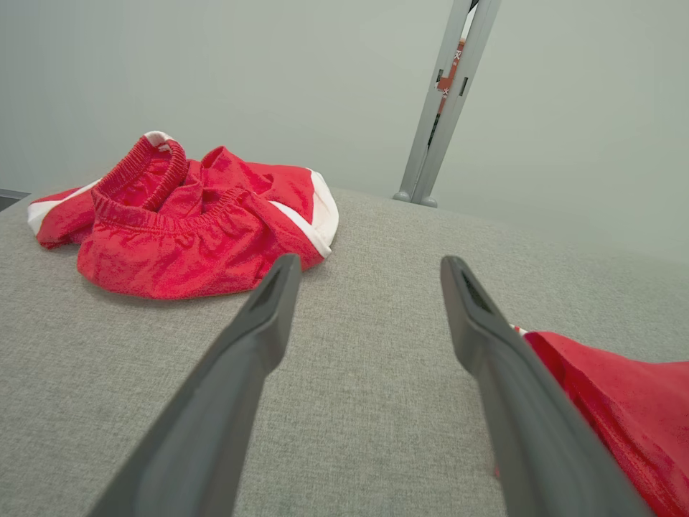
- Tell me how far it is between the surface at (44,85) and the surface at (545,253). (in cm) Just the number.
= 94.7
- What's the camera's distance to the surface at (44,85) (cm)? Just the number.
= 68.2
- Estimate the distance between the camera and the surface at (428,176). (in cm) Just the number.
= 77.6
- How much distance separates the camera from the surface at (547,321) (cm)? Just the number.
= 30.5
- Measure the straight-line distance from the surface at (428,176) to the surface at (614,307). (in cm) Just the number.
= 50.1
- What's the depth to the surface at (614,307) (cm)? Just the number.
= 34.3
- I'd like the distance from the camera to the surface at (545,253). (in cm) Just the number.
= 41.7
